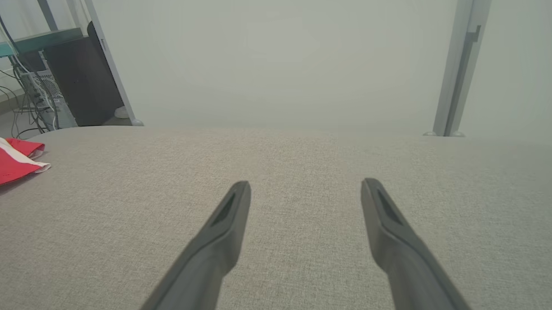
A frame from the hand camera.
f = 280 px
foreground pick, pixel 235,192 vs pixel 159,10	pixel 235,192
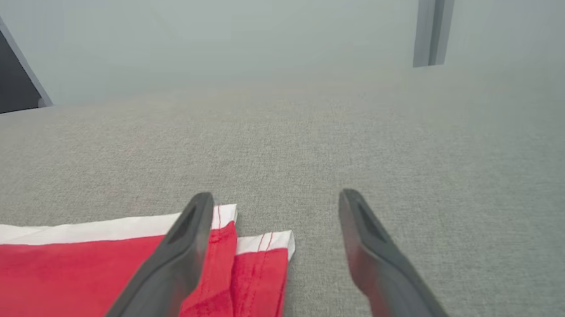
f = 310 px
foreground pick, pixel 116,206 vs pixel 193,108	pixel 116,206
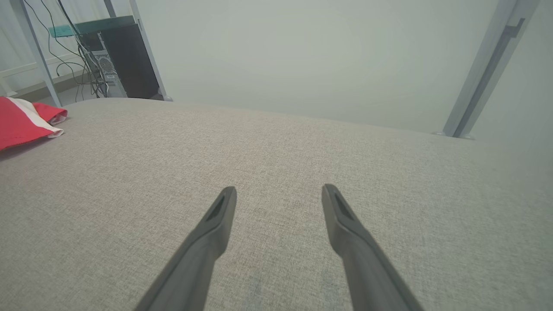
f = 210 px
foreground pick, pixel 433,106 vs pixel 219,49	pixel 433,106
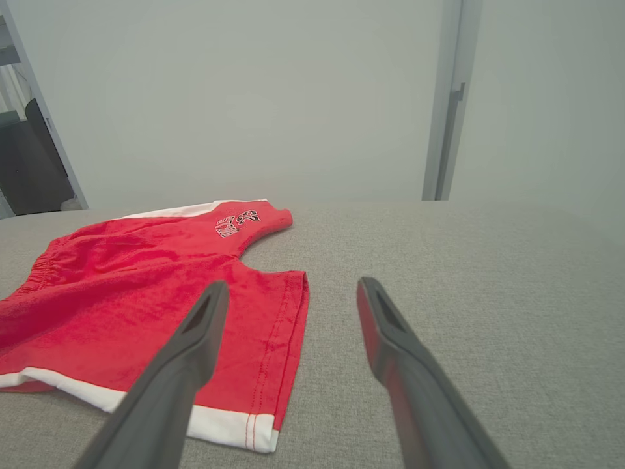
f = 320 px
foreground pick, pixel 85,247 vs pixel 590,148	pixel 85,247
